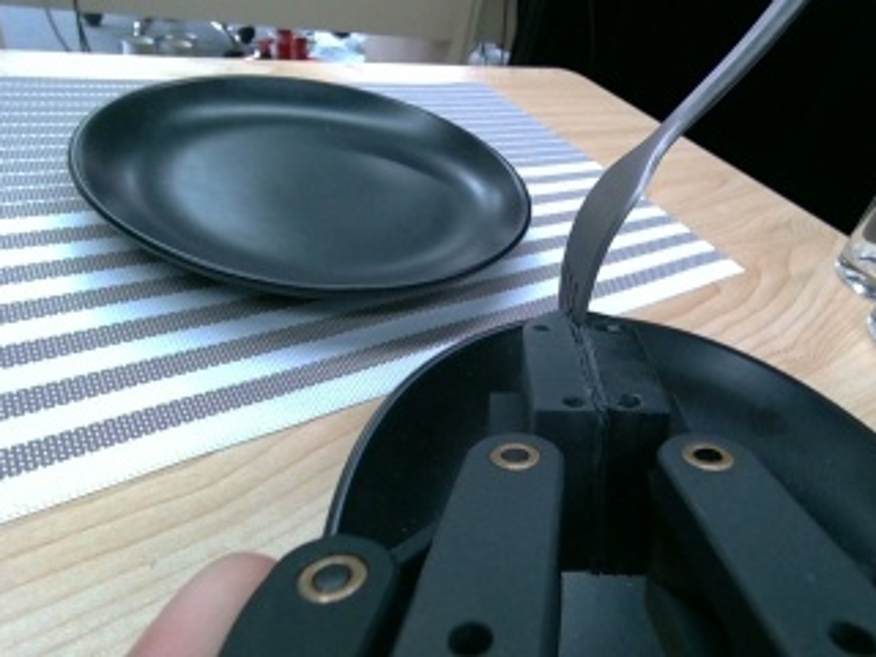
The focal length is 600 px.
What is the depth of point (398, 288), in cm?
23.4
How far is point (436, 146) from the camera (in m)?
0.367
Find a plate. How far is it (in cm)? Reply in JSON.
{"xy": [299, 184], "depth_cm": 31.0}
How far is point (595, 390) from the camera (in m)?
0.089
